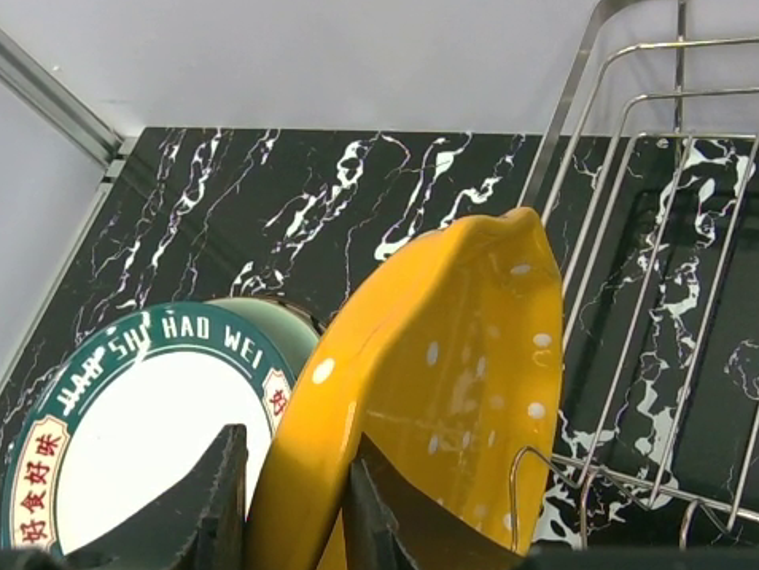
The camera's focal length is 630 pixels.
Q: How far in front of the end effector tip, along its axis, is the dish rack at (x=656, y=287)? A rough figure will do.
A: 17 cm.
